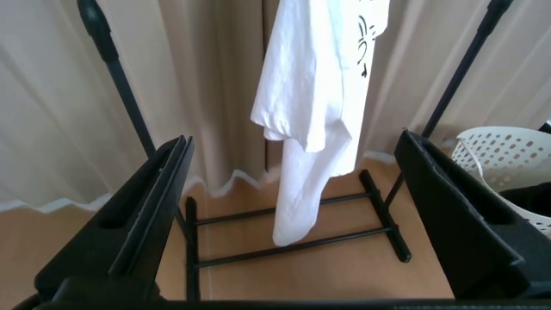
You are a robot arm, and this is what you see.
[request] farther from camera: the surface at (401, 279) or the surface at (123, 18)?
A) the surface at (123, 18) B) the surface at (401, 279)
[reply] B)
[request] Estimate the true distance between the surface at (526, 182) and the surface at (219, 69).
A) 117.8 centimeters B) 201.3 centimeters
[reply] A)
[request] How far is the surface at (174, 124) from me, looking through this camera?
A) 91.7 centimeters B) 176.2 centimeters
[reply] A)
